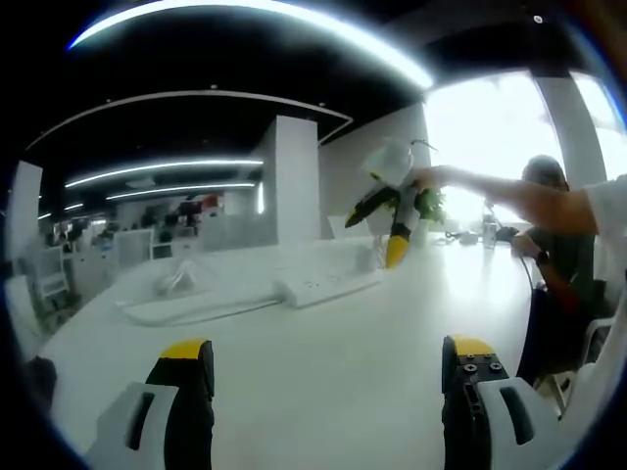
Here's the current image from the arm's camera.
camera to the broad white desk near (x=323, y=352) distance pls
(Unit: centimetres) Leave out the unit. 19
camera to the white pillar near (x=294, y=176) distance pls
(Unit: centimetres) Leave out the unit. 278
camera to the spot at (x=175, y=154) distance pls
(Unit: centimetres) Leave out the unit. 305
